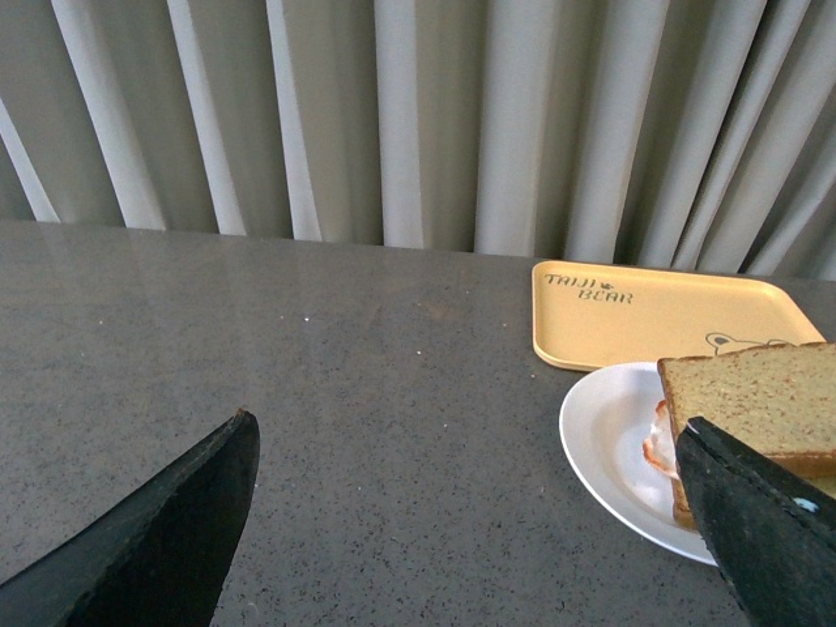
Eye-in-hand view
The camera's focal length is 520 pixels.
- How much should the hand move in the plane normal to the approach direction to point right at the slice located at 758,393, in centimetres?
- Right by 23.8 cm, down by 16.4 cm.
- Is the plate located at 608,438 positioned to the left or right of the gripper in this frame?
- Right.
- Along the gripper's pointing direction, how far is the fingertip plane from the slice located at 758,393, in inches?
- ~8.7 in.
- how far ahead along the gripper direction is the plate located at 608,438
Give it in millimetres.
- ~238 mm.
